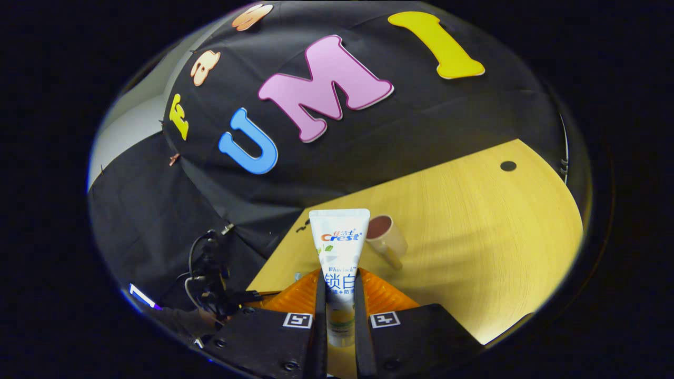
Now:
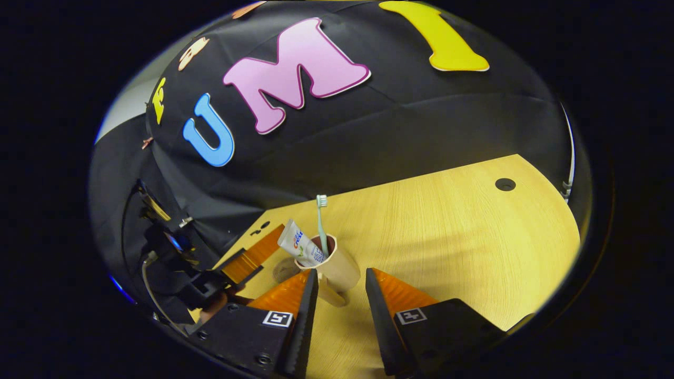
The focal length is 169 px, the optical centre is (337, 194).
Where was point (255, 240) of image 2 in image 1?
[302, 236]
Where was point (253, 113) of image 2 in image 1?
[295, 125]
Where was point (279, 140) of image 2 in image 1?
[321, 146]
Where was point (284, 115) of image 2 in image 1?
[326, 125]
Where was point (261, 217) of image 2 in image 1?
[301, 215]
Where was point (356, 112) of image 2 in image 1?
[386, 120]
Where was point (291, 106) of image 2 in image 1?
[331, 117]
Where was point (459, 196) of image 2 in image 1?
[472, 179]
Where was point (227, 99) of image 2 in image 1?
[265, 113]
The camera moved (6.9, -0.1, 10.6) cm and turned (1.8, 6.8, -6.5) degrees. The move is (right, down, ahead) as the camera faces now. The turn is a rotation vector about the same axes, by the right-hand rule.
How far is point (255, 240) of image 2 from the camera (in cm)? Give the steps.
In image 1: (302, 236)
Lens distortion: too large to triangulate
Depth by eye ≈ 59.2 cm
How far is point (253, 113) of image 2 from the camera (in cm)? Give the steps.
In image 1: (295, 125)
Lens distortion: too large to triangulate
Depth by eye ≈ 39.6 cm
